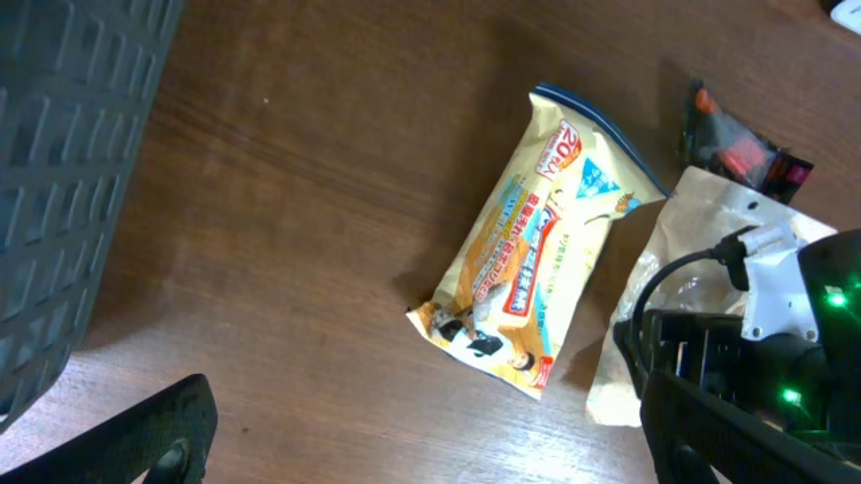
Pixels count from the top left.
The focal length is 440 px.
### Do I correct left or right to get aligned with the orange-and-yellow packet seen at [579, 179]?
right

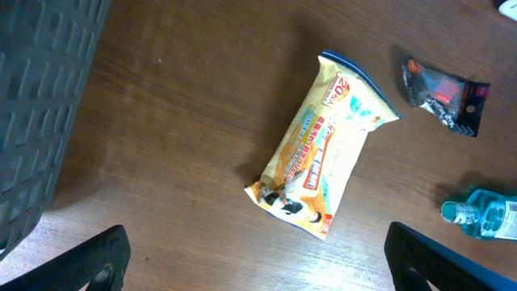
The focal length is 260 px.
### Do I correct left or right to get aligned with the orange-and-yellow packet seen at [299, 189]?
right

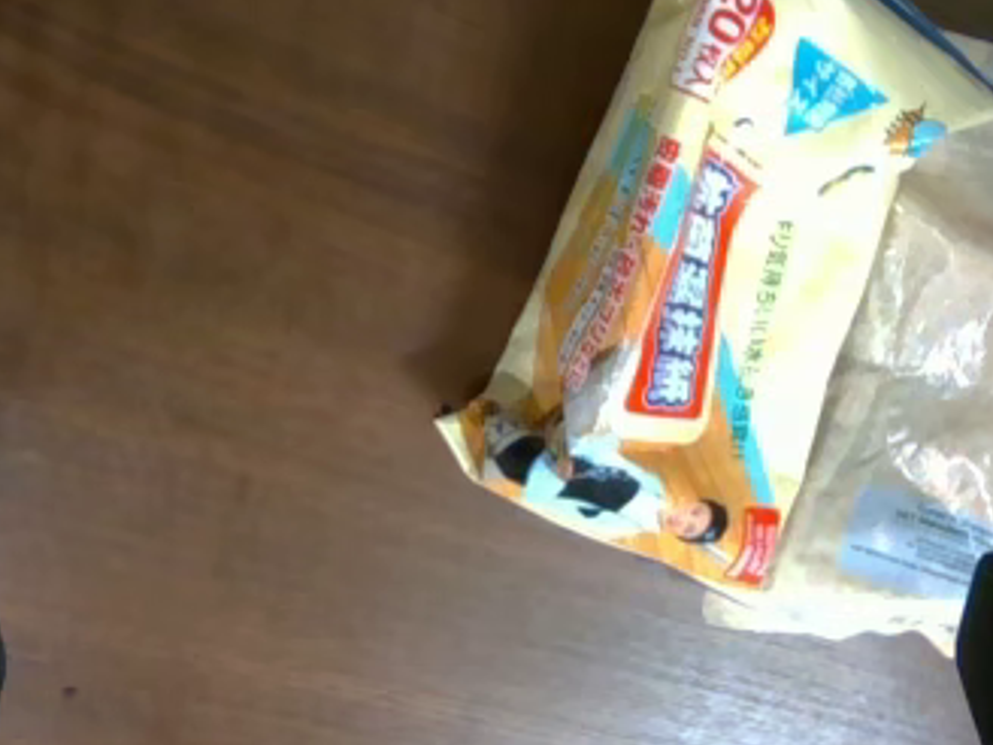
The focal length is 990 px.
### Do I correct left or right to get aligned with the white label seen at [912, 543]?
right

